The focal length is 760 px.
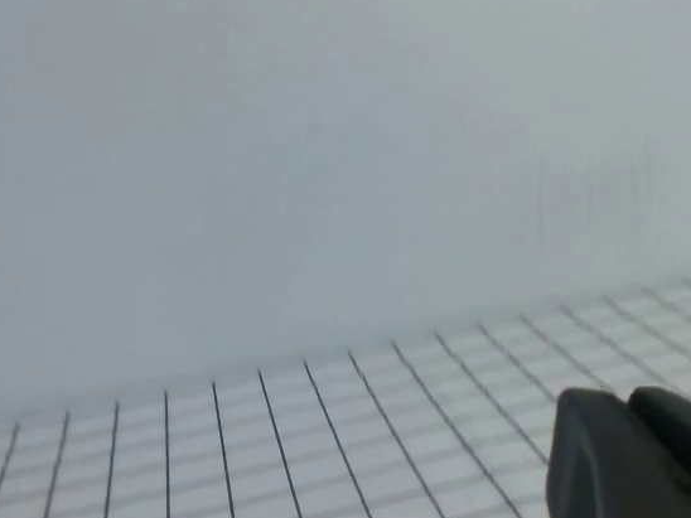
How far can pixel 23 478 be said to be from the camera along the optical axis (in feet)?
1.927

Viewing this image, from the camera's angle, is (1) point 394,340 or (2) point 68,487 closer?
(2) point 68,487

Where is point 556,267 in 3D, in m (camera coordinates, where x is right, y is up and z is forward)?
(0.208, -0.009, 0.761)

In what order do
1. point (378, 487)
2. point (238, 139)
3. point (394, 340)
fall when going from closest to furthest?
point (378, 487)
point (238, 139)
point (394, 340)

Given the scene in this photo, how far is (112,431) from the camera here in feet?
2.087

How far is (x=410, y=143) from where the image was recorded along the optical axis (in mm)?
682

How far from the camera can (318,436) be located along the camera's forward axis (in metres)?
0.595

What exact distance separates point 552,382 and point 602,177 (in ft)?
0.731

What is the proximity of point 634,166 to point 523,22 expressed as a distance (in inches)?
7.26

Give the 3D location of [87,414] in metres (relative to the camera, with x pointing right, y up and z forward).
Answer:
(-0.230, -0.139, 0.672)

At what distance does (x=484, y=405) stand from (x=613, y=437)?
537 millimetres

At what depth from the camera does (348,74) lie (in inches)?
25.51

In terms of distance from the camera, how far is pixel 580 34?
690 millimetres

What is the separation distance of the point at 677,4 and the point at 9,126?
1.907 feet

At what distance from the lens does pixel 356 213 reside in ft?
2.264

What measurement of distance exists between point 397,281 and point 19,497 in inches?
14.56

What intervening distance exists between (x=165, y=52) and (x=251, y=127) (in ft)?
0.294

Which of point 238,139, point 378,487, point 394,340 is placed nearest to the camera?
point 378,487

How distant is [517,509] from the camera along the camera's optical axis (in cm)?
49.3

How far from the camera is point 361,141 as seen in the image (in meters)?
0.669

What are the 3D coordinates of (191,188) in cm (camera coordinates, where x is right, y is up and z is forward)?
(-13.1, 6.0, 64.3)

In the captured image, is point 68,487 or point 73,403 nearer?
point 68,487
